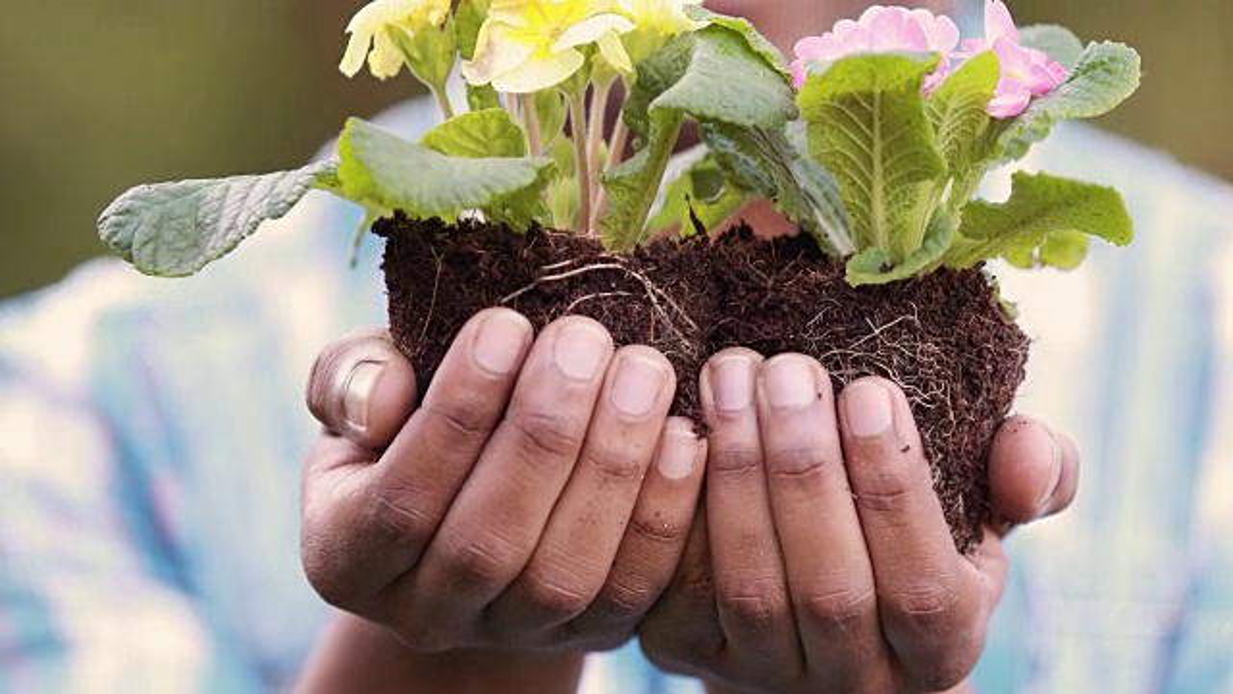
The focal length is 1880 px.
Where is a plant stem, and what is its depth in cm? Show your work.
Pixel: (580, 157)
Edges: (577, 87), (586, 234)
Span in pixels = √((586 - 577)² + (234 - 87)²) = 147 px
Actual span ≈ 3.5 cm
Distance from the camera = focal length × actual span / span in pixels = 1880 × 3.5 / 147 = 44.8 cm
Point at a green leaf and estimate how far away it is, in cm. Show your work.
Pixel: (201, 216)
Edges: (106, 243), (334, 178)
Span in pixels = √((334 - 106)² + (243 - 178)²) = 237 px
Actual span ≈ 5.2 cm
Distance from the camera = focal length × actual span / span in pixels = 1880 × 5.2 / 237 = 41.2 cm
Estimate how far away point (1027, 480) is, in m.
0.455
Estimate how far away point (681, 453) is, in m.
0.418
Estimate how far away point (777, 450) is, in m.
0.416
